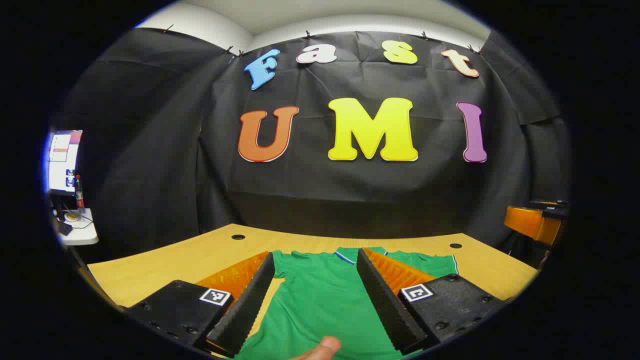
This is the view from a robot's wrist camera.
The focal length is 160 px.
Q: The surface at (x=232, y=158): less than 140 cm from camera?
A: Yes.
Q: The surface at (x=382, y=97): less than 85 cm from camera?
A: Yes.
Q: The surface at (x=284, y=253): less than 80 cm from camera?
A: Yes.
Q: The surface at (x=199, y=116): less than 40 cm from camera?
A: No.
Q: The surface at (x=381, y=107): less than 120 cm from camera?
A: Yes.
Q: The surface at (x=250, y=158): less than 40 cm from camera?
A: No.
